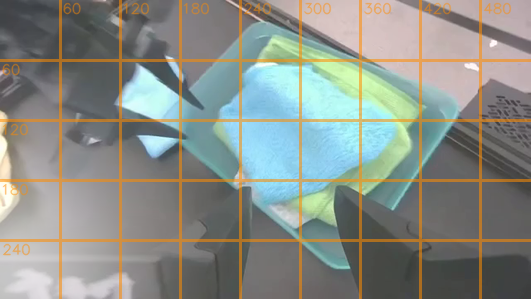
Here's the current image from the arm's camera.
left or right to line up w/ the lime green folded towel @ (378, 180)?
right

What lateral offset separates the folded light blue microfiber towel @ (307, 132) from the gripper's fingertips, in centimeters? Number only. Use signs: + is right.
2.7

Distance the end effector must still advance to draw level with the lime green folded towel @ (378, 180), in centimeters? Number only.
12.8

